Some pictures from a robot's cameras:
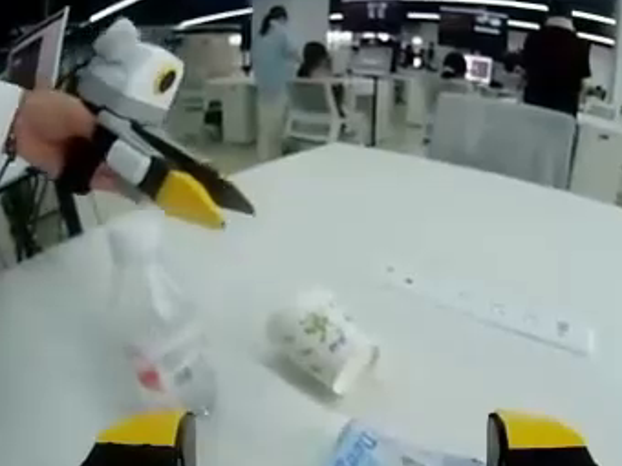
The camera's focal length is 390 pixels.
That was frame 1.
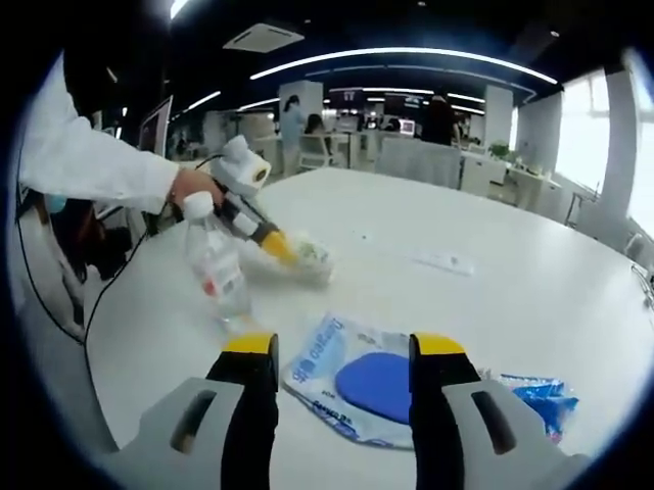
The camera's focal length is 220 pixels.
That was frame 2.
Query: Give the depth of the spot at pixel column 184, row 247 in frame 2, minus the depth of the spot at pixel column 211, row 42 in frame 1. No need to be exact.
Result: -403 centimeters
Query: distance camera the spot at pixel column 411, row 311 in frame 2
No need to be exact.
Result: 28 centimeters
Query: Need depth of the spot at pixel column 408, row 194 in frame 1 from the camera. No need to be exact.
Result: 75 centimeters
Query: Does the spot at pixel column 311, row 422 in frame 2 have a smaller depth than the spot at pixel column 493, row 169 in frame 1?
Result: yes
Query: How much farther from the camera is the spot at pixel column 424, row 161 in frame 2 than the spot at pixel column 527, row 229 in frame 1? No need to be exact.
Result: 45 centimeters
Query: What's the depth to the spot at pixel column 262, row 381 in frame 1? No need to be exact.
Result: 32 centimeters
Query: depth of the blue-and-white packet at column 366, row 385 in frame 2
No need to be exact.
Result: 18 centimeters
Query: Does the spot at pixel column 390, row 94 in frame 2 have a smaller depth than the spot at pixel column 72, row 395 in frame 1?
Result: no
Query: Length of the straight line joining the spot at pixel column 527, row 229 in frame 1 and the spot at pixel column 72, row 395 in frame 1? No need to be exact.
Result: 70 centimeters
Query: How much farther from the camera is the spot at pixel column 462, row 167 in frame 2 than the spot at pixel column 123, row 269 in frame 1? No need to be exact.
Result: 225 centimeters
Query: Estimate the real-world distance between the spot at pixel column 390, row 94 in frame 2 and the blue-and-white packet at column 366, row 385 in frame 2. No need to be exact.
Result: 361 centimeters
